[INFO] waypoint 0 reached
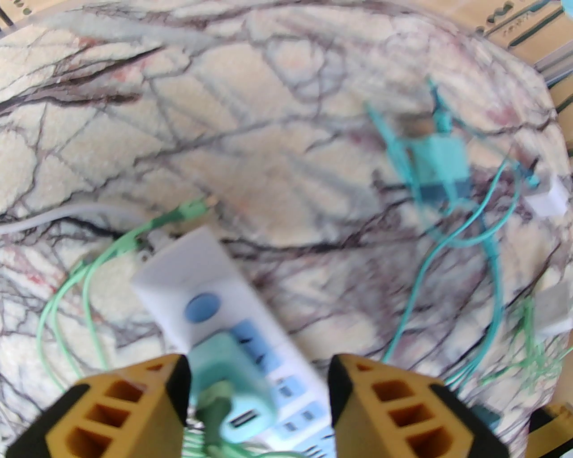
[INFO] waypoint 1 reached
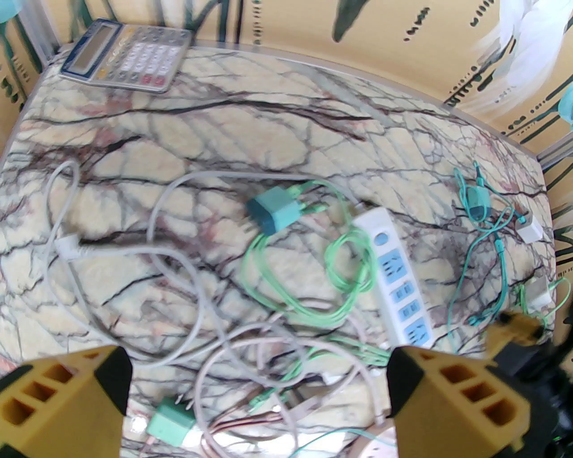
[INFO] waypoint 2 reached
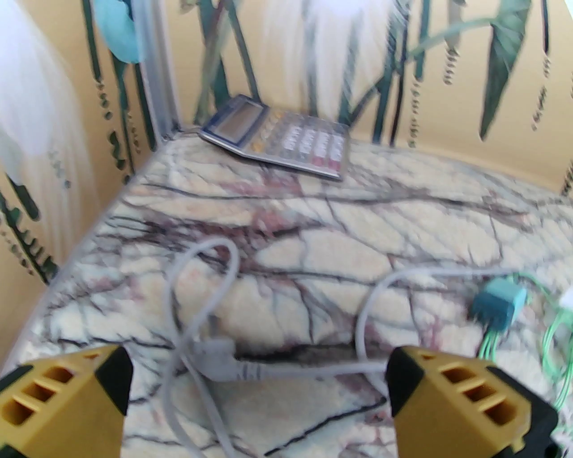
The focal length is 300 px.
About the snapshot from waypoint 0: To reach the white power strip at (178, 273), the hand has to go left.
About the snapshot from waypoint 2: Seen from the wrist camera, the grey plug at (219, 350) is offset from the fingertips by 1.8 centimetres to the left.
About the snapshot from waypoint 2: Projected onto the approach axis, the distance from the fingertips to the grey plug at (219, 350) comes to 5.5 centimetres.
